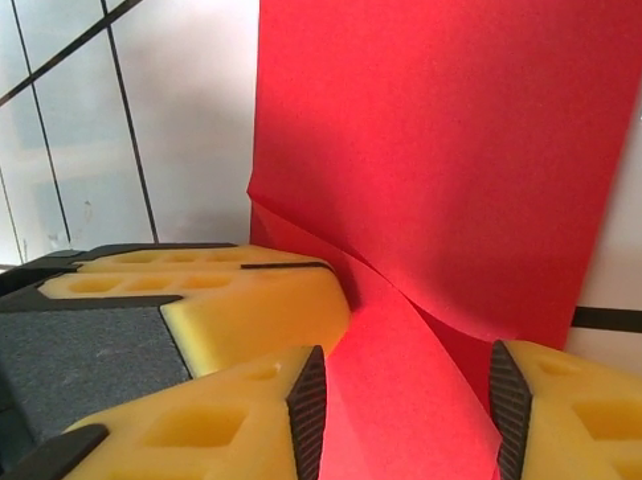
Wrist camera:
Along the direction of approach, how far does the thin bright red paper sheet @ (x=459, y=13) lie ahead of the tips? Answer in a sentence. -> The forward offset of the thin bright red paper sheet @ (x=459, y=13) from the gripper's fingertips along the approach axis is 3.2 cm.
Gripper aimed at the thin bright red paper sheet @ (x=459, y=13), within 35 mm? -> no
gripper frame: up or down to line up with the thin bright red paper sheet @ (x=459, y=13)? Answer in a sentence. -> In gripper coordinates, pointing straight at the thin bright red paper sheet @ (x=459, y=13) requires the gripper to move up.
